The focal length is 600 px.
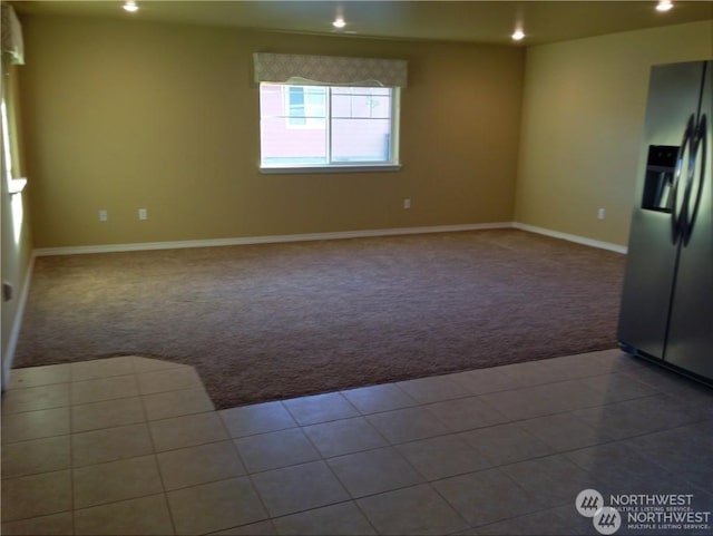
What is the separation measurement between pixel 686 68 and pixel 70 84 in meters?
5.28

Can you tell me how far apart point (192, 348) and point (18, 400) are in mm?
978

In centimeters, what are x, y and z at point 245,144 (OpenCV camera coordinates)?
(-121, -135, 659)

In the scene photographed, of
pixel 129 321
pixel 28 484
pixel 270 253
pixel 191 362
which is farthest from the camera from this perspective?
pixel 270 253

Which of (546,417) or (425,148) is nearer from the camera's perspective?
(546,417)

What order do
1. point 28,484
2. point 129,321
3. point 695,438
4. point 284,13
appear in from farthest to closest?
point 284,13
point 129,321
point 695,438
point 28,484

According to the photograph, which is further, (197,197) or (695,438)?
(197,197)

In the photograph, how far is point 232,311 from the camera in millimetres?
4371

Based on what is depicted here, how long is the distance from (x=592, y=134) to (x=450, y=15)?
2.54m

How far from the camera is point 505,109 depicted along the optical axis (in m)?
7.73

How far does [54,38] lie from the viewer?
224 inches

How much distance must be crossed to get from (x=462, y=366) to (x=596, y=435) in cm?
90

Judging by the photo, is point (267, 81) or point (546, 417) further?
point (267, 81)

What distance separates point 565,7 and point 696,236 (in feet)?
8.83

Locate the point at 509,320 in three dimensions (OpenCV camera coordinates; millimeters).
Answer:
(1081, 369, 4258)

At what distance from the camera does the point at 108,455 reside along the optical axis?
2.46 m

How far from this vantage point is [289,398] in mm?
3010

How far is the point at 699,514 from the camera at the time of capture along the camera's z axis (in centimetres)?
217

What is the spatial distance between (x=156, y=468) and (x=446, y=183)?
5.89 m

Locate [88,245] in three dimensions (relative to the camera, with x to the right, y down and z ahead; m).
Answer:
(-2.76, -0.23, 6.22)

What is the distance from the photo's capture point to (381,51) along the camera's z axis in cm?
692

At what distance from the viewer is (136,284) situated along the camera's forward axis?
5070 mm

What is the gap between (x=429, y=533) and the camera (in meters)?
2.02
